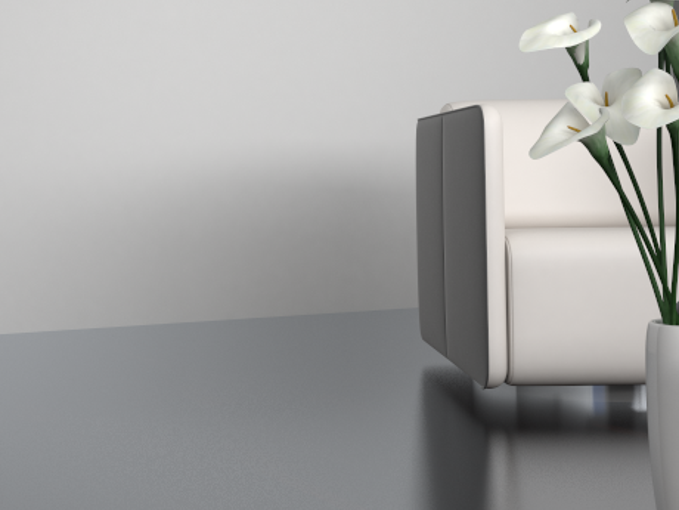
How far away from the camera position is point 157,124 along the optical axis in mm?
4411

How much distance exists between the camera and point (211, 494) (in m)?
2.14

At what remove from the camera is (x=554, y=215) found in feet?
11.1

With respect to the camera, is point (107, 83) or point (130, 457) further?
point (107, 83)

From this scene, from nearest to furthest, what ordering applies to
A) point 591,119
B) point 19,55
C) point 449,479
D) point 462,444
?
point 591,119
point 449,479
point 462,444
point 19,55

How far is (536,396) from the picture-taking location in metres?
3.07

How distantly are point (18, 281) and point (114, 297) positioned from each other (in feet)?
1.12

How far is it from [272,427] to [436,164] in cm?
94

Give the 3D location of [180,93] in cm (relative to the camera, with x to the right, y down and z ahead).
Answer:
(-55, -56, 445)

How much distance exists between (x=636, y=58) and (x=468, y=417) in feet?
10.0

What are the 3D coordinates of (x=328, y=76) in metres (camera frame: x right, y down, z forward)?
(-0.04, -0.65, 4.74)

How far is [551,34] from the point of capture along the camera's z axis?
1705mm

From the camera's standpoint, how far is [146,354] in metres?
3.74

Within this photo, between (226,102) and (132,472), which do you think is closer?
(132,472)

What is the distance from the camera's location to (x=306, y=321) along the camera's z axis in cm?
454

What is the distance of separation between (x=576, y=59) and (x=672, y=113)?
249 millimetres

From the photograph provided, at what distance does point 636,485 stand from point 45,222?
2.51 metres

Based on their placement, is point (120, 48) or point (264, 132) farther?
point (264, 132)

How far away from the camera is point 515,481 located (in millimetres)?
2258

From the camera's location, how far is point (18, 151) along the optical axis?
417cm

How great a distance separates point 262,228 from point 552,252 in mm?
1945

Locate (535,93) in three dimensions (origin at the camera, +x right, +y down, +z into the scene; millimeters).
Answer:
(772, -641, 5216)

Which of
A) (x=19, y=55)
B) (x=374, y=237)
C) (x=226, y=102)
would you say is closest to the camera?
(x=19, y=55)
